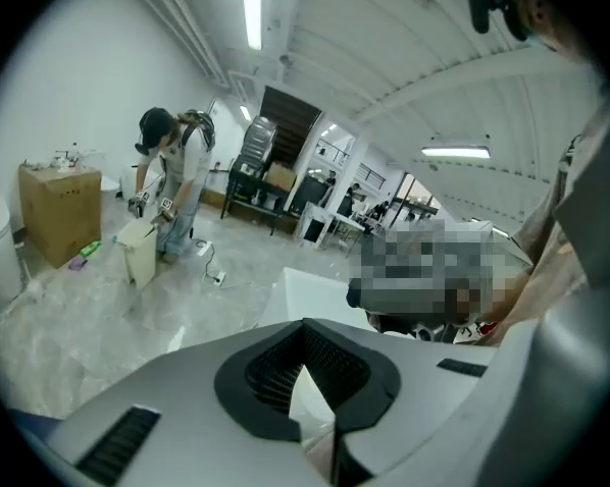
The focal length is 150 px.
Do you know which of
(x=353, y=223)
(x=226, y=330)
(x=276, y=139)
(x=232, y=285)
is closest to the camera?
(x=226, y=330)

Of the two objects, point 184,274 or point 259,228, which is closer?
point 184,274

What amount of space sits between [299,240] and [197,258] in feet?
5.76

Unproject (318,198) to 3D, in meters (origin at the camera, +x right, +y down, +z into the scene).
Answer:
(0.302, -0.998, 3.277)

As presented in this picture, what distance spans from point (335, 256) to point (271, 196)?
181.5 cm

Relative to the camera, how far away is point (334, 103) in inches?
88.77

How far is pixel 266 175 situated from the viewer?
8.631ft

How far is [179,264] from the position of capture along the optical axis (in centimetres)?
116.7

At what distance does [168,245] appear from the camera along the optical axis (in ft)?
3.77

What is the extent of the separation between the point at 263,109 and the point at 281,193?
2352 millimetres

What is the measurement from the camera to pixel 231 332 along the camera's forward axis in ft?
2.98

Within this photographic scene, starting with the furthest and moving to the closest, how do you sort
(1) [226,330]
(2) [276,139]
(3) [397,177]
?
(3) [397,177] > (2) [276,139] > (1) [226,330]

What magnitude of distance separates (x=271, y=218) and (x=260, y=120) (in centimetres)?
201.6

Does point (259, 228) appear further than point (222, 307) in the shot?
Yes

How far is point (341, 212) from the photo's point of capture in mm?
3616

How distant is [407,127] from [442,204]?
359.8 cm

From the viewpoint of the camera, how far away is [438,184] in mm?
3189

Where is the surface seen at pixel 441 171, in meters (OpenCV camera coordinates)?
(3.073, -1.606, 2.589)

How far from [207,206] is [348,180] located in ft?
9.50

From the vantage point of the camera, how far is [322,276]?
219.0cm

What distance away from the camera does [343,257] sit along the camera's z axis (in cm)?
334.6

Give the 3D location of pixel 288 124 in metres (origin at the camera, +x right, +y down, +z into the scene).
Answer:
(-0.408, -2.881, 3.143)

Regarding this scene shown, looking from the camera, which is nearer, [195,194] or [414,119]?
[195,194]
